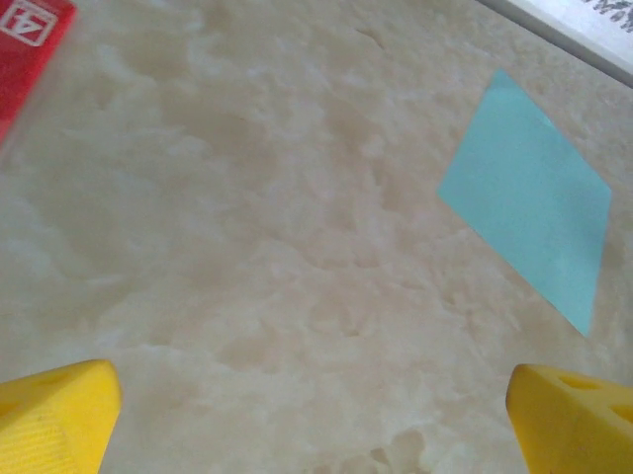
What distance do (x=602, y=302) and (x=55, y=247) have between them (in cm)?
44.4

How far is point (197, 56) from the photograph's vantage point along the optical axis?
0.239 meters

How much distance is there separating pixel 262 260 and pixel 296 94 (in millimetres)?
121

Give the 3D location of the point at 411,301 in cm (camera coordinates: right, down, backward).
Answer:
(6.9, 4.2, -26.4)

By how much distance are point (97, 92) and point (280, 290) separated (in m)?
0.146

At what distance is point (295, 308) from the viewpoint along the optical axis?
0.224m

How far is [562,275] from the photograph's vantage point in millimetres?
350

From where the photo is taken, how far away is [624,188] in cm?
45.4

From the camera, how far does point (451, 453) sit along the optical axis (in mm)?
245

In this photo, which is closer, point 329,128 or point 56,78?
point 56,78

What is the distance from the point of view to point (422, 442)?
0.238 metres

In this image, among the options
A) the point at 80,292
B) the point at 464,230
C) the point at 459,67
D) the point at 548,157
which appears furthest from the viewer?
the point at 548,157

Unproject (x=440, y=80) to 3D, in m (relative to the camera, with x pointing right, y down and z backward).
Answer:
(0.117, -0.143, -0.346)

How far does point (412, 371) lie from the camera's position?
9.79 inches

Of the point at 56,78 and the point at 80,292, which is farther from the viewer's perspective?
the point at 56,78

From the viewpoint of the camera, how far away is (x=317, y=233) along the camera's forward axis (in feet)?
0.802

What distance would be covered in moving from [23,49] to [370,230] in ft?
0.705

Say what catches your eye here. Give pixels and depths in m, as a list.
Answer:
- red packet (25,49): 0.189 m
- sheet (534,212): 0.357 m
